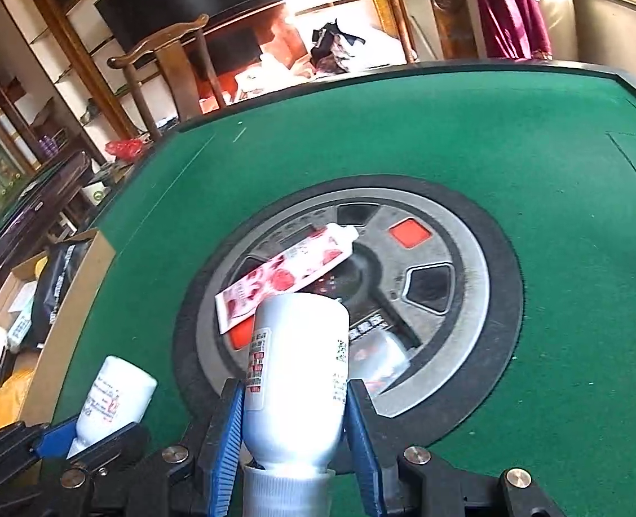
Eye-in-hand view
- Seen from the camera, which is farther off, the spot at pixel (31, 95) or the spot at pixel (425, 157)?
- The spot at pixel (31, 95).
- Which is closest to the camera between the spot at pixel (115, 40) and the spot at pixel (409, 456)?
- The spot at pixel (409, 456).
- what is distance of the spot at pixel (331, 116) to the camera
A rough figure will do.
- Approximately 408 millimetres.
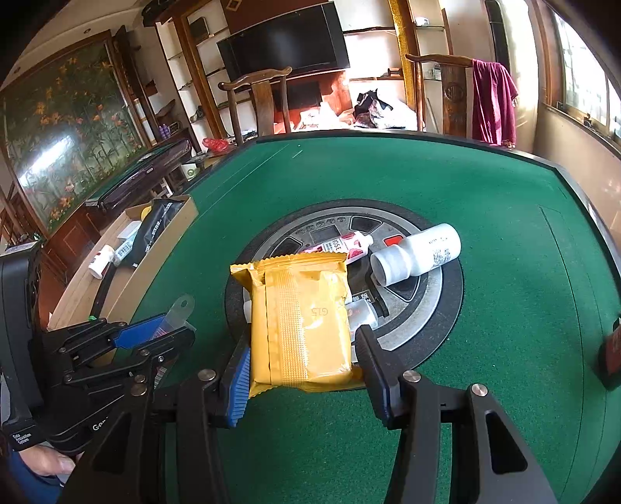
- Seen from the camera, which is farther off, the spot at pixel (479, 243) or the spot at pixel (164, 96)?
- The spot at pixel (164, 96).
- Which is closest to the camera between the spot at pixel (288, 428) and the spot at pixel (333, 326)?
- The spot at pixel (333, 326).
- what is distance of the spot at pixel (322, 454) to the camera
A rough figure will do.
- Approximately 116 millimetres.
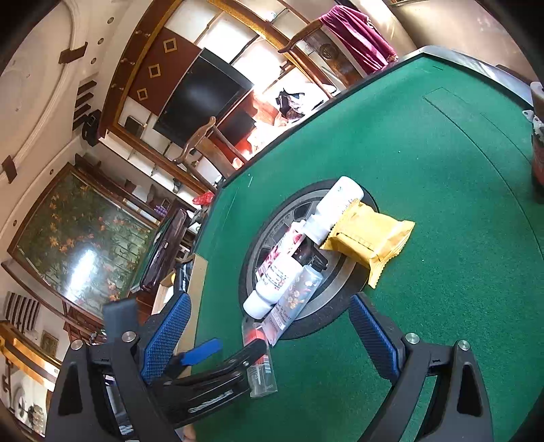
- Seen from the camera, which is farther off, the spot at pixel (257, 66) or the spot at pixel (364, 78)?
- The spot at pixel (257, 66).
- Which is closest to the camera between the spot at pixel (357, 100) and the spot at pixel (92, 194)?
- The spot at pixel (357, 100).
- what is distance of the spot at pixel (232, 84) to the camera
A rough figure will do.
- Approximately 1611 millimetres.
